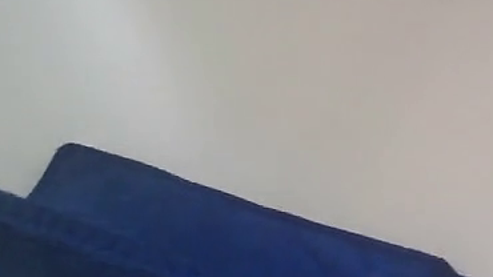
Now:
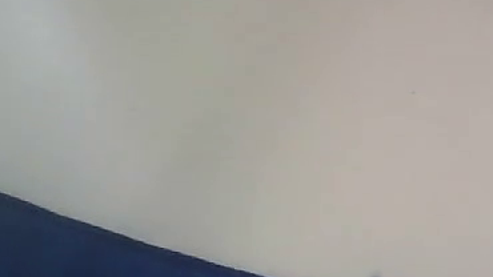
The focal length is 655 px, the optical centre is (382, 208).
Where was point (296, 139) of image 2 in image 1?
[379, 123]
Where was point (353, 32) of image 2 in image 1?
[428, 35]
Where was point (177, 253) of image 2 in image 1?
[285, 212]
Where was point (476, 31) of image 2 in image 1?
out of view
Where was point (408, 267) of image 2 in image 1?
[472, 228]
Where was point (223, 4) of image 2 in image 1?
[318, 11]
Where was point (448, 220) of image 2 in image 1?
out of view
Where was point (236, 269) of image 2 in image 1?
[332, 225]
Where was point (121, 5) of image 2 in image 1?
[234, 12]
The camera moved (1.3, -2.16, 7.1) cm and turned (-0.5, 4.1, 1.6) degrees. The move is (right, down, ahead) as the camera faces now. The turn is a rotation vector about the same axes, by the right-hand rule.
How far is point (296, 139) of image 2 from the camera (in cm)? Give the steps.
Same point in image 1: (379, 123)
Lens distortion: small
Without the rotation = (379, 123) rotated by (0.5, -4.1, -1.6) degrees = (330, 118)
Shift in x = 330 − 296 = 34 px
Pixels from centre = 330 − 382 = -52 px
Depth = (focal length × move right − pixels from centre × move ahead) / shift = (655 × 1.3 − (-52) × 7.1) / 34 = (851.5 − (-369.2)) / 34 = 1220.7 / 34 = 35.9 cm
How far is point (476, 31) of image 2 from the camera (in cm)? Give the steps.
Same point in image 1: out of view, so can't triangulate
Depth ≈ 40.4 cm
